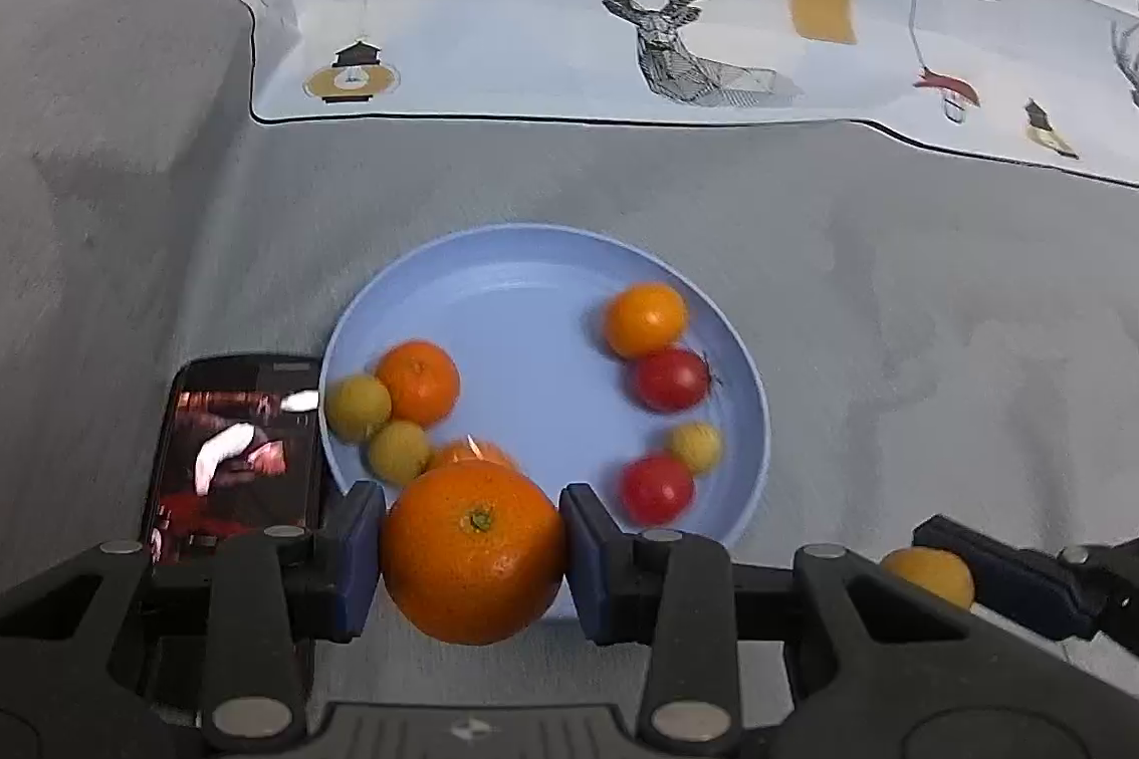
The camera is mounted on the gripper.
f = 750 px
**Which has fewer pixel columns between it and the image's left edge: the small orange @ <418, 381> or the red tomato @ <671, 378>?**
The small orange.

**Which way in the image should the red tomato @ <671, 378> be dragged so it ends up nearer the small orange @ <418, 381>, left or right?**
Left.

